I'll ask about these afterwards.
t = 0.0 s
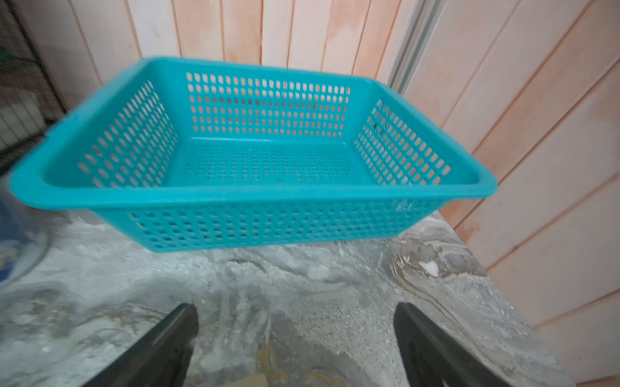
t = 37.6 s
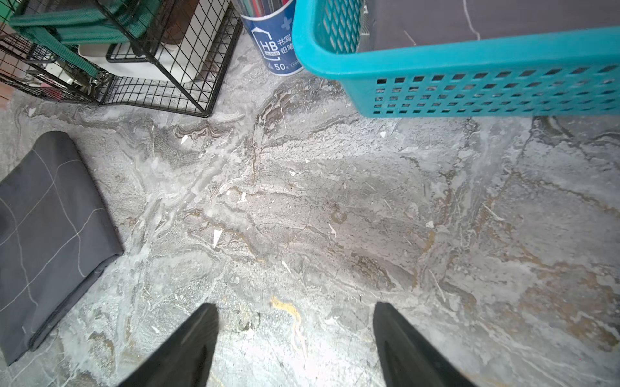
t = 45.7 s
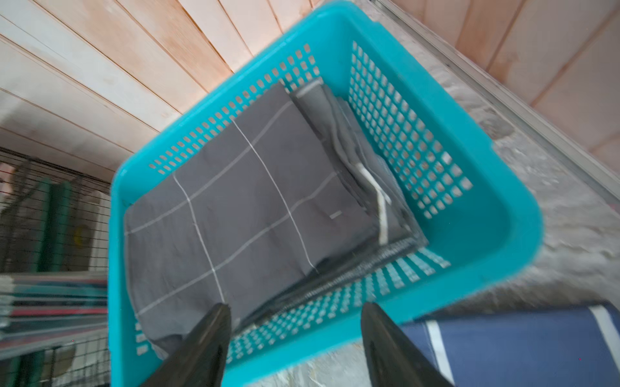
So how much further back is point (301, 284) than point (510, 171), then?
8.5 cm
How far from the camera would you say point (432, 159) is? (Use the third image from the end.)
24.2 cm
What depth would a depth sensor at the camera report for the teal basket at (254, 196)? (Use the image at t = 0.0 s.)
14.5 cm
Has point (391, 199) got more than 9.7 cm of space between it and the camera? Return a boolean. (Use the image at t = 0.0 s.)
True
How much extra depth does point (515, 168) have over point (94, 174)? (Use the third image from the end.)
10.9 cm
